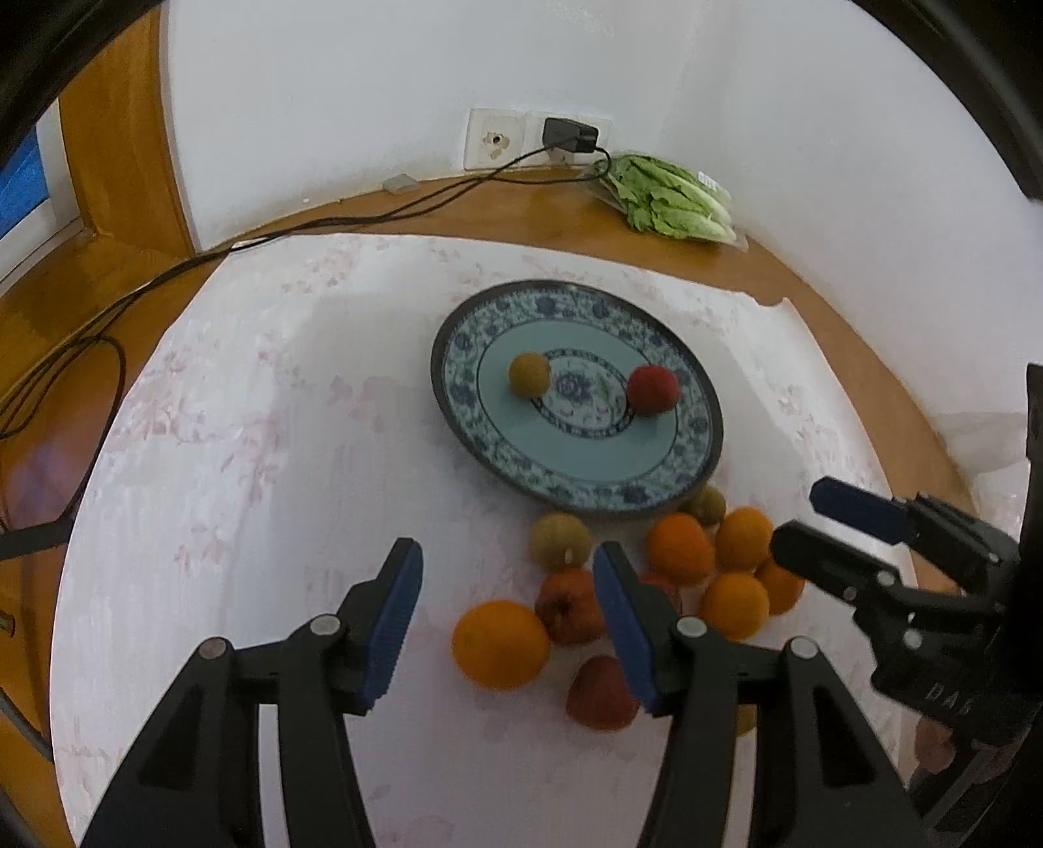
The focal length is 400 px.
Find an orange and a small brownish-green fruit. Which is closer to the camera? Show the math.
Orange: pixel (501, 646), depth ≈ 12.6 cm
Small brownish-green fruit: pixel (530, 369), depth ≈ 20.7 cm
Depths: 12.6 < 20.7
Closer: orange
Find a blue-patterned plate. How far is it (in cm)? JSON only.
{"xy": [573, 449], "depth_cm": 20.8}
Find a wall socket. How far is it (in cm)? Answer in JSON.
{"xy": [497, 134], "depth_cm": 39.6}
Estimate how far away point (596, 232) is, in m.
0.383
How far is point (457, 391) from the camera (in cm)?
20.9
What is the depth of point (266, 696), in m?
0.063
